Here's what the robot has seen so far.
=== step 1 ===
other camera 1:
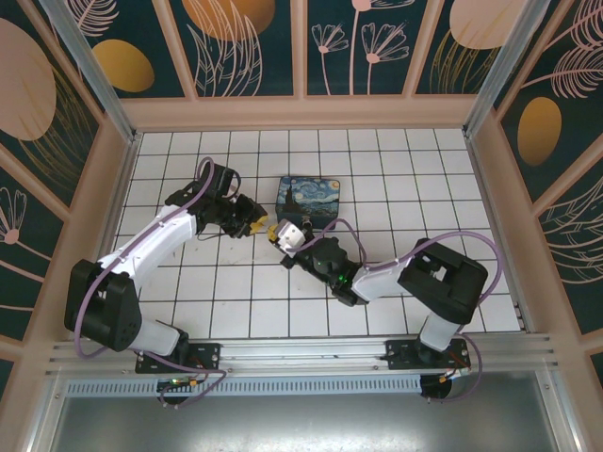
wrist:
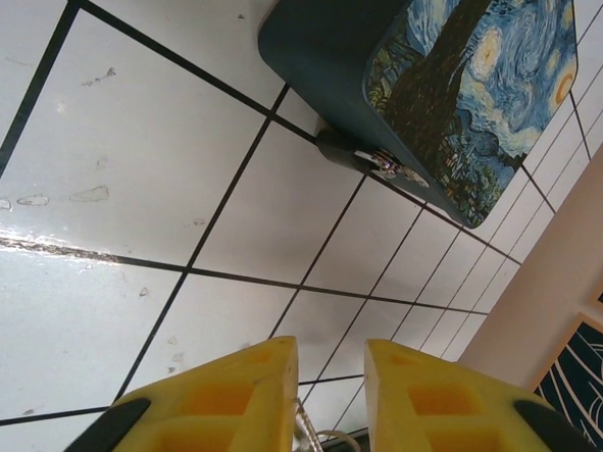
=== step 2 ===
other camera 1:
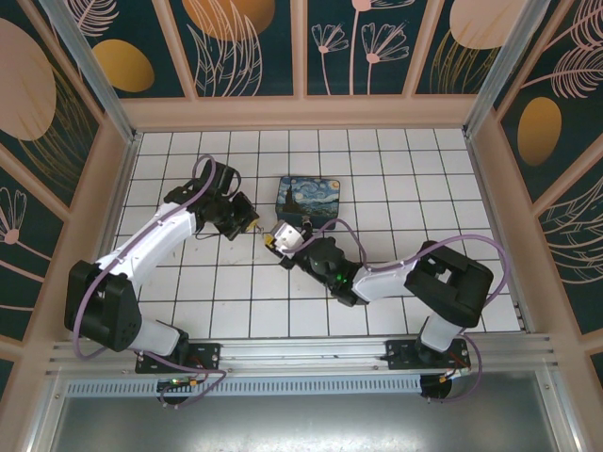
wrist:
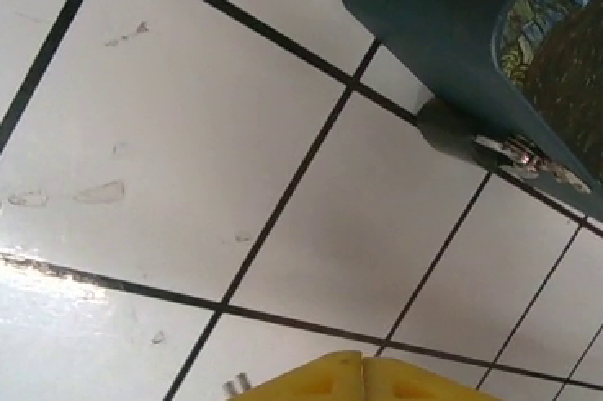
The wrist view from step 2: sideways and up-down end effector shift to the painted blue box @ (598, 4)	Right: 6.6 centimetres, up: 3.1 centimetres
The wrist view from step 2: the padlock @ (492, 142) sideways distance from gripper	Right: 5.1 centimetres
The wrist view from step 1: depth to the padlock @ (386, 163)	22.3 centimetres
